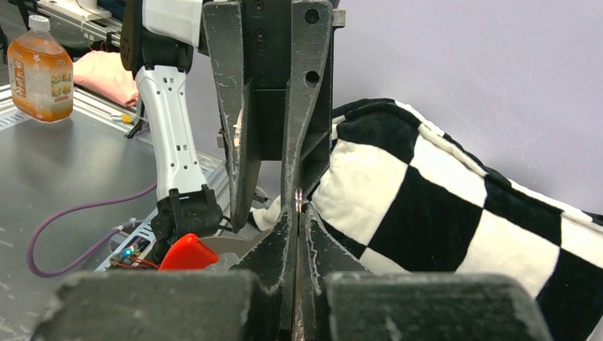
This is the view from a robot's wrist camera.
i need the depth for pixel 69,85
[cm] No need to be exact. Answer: 70 centimetres
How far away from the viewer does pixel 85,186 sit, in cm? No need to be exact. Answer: 61 centimetres
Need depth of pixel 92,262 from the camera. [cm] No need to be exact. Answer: 51 centimetres
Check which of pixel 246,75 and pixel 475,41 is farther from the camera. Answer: pixel 475,41
